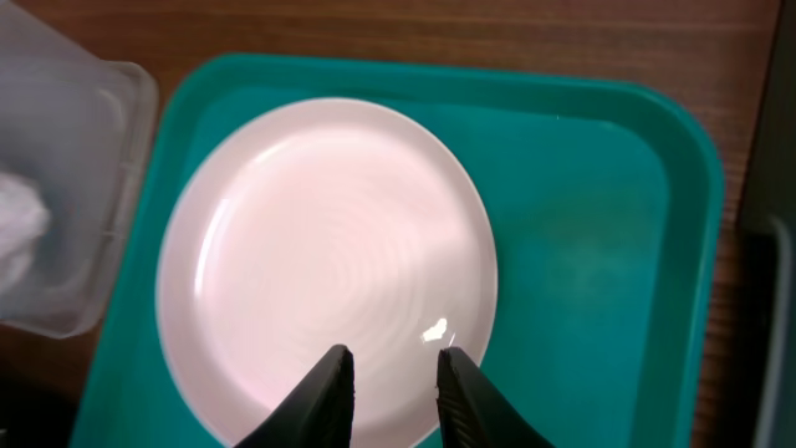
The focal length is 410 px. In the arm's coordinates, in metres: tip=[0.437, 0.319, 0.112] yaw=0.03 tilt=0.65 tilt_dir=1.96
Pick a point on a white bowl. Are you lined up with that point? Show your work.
White bowl: pixel (327, 250)
Going straight down, the gripper lands at: (451, 330)
Offset right in the picture ≈ -0.068 m
Offset up in the picture ≈ 0.041 m
Picture right, in the arm's axes = (cos(yaw), sin(yaw)) = (cos(0.03), sin(0.03)) = (1.000, 0.030)
Picture up, in the arm's axes = (-sin(yaw), cos(yaw)) = (-0.030, 1.000)
Move = offset right × picture right + offset up × picture up = -0.068 × (1.000, 0.030) + 0.041 × (-0.030, 1.000) = (-0.069, 0.039) m
Goal = tip + move = (0.437, 0.319) + (-0.069, 0.039) = (0.368, 0.358) m
Distance to move = √((-0.069)² + 0.039²) = 0.079 m
Lined up (within 0.02 m)? 0.079 ≥ 0.02, so no
